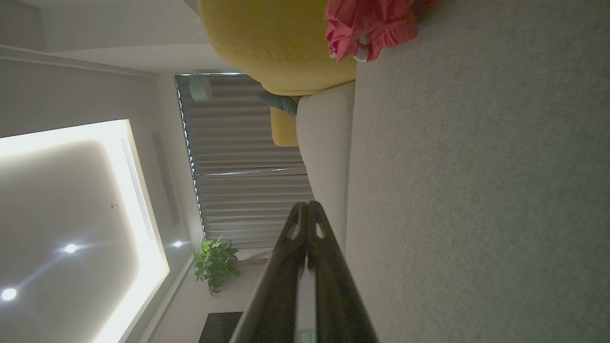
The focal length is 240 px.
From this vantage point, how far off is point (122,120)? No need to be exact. 269 cm
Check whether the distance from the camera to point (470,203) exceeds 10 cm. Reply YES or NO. YES
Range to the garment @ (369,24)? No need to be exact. 14 cm
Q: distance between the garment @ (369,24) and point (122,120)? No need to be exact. 343 cm
